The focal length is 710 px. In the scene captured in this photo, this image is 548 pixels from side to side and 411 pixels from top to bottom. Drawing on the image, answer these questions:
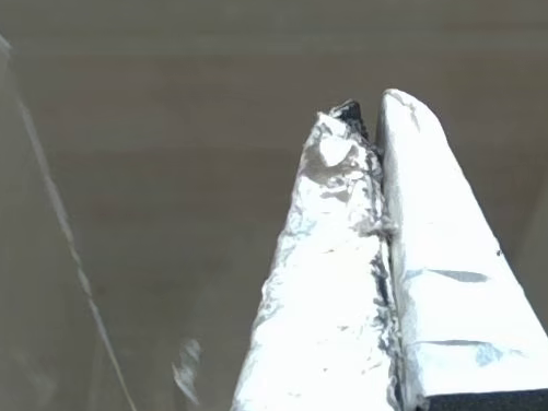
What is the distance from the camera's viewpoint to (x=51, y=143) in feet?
1.736

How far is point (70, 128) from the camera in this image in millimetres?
517

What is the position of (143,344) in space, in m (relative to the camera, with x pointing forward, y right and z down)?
(0.738, -0.130, 0.139)

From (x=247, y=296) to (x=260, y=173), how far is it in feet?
0.559

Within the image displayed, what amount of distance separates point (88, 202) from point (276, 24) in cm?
23.1

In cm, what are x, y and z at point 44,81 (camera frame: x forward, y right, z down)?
(48.3, -15.3, -8.4)

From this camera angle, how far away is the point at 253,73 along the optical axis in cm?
47.1

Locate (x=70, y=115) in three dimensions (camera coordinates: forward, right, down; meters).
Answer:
(0.507, -0.142, -0.064)

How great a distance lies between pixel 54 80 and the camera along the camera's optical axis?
48.3 centimetres

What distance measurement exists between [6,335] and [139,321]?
0.261 metres

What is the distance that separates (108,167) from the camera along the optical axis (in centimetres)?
54.5

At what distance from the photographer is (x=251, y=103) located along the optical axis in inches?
19.32

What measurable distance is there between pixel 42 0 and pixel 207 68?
0.109 m

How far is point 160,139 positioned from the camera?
1.707 feet

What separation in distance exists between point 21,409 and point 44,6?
10.00 inches

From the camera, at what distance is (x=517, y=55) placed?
44.0 cm

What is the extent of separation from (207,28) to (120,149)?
129 millimetres

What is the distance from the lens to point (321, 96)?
48.3 cm
